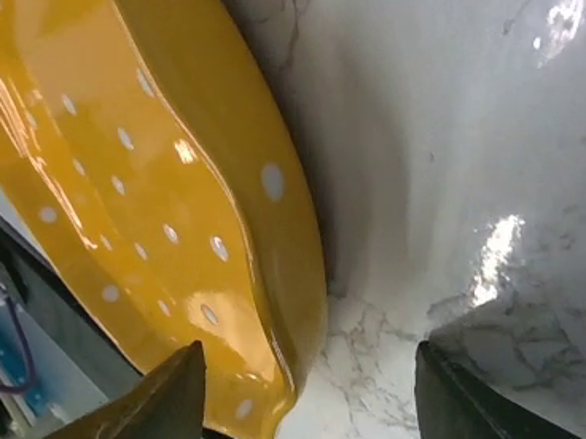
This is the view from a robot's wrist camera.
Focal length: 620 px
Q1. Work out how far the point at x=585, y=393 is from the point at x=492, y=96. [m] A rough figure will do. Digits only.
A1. 0.06

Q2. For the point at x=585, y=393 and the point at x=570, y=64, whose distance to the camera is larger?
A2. point at x=585, y=393

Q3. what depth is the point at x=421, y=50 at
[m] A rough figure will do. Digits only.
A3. 0.10

